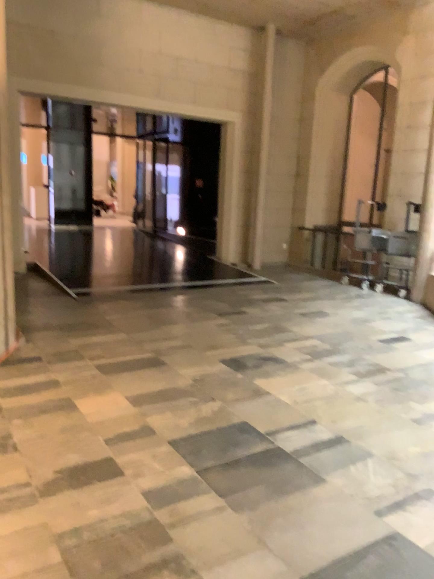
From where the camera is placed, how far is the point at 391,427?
324 cm

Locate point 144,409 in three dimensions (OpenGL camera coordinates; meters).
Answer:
(-0.51, -0.85, -3.34)

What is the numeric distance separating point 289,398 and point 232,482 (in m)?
1.21

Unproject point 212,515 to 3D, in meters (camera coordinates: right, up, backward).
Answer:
(-0.03, -1.08, -2.27)

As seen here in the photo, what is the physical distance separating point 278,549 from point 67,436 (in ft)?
4.86

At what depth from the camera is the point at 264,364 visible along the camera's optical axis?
4.34 metres

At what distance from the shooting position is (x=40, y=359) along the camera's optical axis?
13.7ft

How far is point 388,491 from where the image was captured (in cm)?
253

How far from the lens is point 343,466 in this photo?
2748 mm

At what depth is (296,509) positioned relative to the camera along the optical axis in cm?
235

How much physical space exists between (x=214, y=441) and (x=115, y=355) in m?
1.72

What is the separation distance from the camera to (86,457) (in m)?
2.72

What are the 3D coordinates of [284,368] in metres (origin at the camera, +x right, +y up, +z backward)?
(0.59, -0.72, -4.25)

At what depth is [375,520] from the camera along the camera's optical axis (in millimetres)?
2295

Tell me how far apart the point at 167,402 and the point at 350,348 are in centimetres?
225

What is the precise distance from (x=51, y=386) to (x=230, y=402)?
1368mm

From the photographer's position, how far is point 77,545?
2049mm
